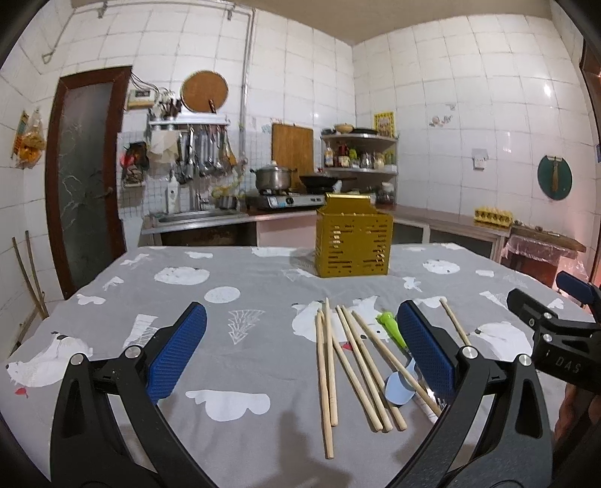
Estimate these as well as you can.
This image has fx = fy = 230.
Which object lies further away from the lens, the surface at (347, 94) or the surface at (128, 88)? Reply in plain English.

Of the surface at (347, 94) and the surface at (128, 88), the one with the larger depth is the surface at (347, 94).

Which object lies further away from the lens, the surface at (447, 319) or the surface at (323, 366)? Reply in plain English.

Of the surface at (447, 319) and the surface at (323, 366), the one with the larger depth is the surface at (447, 319).

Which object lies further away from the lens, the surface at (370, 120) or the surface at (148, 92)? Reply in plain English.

Of the surface at (370, 120) and the surface at (148, 92), the one with the larger depth is the surface at (370, 120).

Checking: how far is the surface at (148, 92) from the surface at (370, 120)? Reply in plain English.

Measured in 3D, the distance from the surface at (148, 92) to the surface at (370, 120) is 2107 millimetres.

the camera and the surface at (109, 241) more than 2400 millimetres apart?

No

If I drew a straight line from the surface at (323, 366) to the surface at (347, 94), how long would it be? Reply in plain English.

A straight line from the surface at (323, 366) to the surface at (347, 94) would be 2684 millimetres long.

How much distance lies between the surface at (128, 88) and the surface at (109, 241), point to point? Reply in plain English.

The surface at (128, 88) and the surface at (109, 241) sit about 1094 millimetres from each other.

